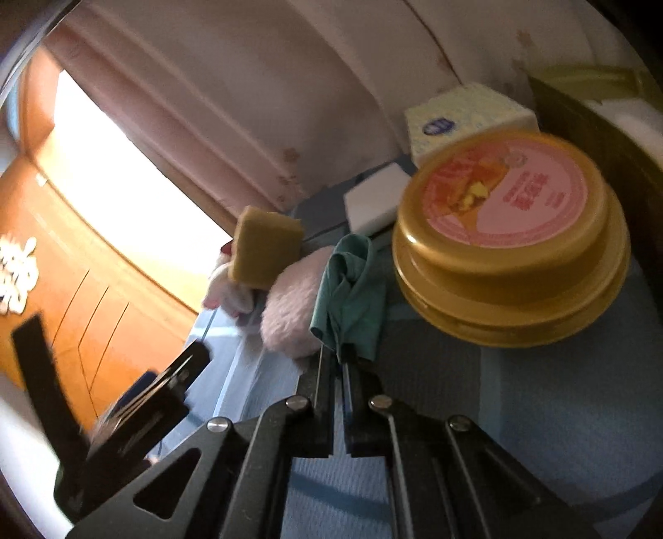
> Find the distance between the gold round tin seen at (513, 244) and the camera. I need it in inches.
2.5 inches
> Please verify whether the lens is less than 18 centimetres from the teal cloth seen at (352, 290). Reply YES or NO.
YES
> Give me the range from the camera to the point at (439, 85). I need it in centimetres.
17.2 centimetres
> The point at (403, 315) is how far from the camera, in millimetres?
137 millimetres
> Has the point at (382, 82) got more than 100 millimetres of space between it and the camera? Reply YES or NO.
YES
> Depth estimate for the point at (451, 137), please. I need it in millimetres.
123 millimetres
